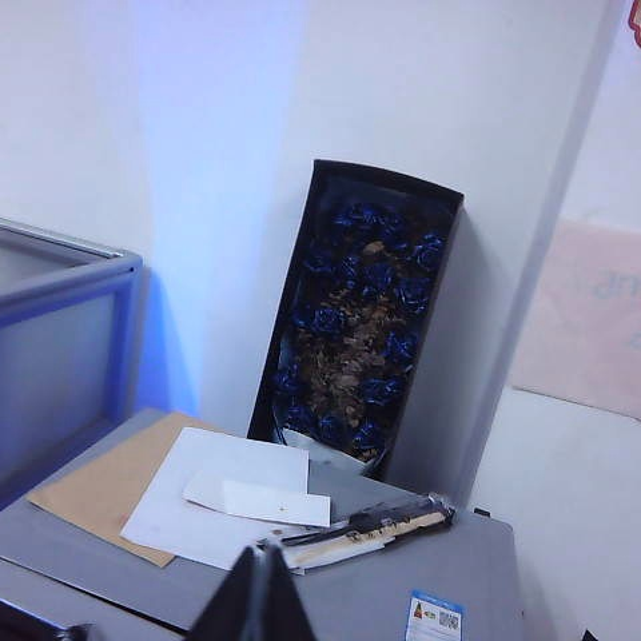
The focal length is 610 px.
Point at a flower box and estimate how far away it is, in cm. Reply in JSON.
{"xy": [362, 314], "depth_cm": 86.8}
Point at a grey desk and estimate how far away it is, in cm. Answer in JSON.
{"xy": [470, 573], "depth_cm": 56.6}
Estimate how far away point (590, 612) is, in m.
0.79
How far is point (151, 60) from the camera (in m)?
0.95
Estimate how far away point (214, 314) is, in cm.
102.3
